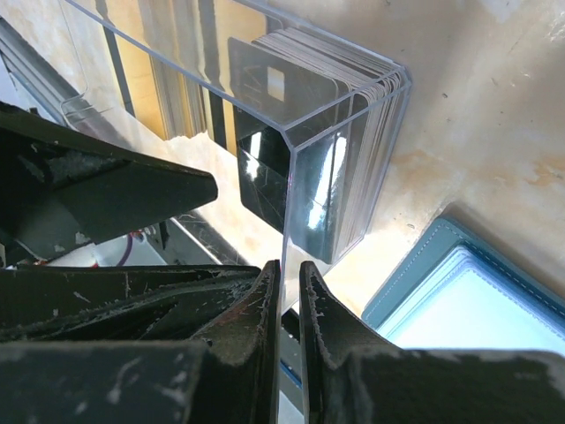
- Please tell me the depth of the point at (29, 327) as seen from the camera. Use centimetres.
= 8.2
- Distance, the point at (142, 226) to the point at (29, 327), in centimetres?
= 8.5
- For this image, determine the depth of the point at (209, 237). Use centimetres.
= 35.0
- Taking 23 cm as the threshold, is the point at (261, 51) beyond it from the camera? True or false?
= false
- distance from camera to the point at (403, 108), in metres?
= 0.139
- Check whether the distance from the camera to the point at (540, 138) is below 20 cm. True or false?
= true
